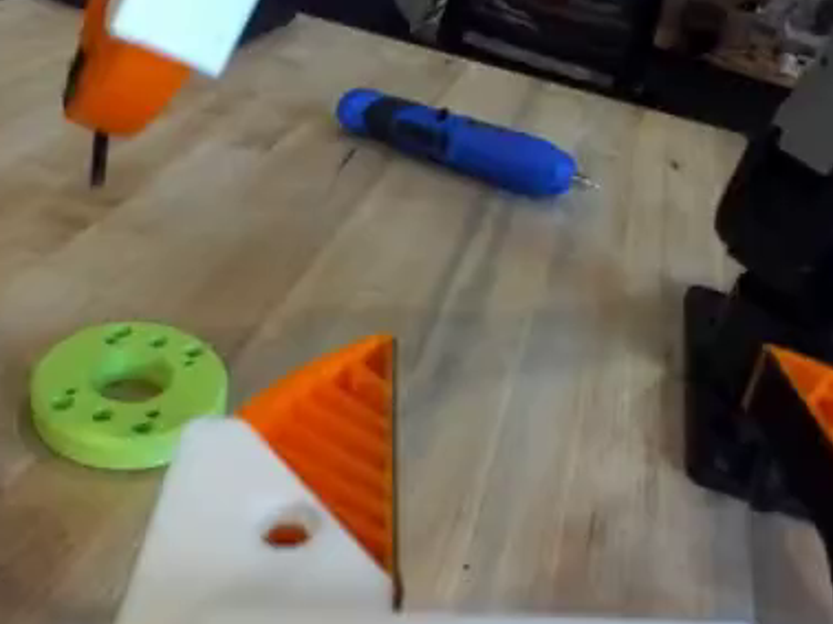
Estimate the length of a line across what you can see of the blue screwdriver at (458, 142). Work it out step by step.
Actual size ≈ 21.3 cm
Endpoints: (341, 103), (579, 182)
Size in pixels = √((579 - 341)² + (182 - 103)²) = 251 px
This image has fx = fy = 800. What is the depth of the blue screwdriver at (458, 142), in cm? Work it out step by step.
Distance from the camera = focal length × actual size / size in pixels = 800 × 21.3 / 251 = 67.9 cm
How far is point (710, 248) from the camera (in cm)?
64.7
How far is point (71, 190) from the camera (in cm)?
54.6
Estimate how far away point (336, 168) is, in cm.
64.7
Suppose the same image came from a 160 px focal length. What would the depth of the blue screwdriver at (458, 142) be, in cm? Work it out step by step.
Distance from the camera = focal length × actual size / size in pixels = 160 × 21.3 / 251 = 13.6 cm
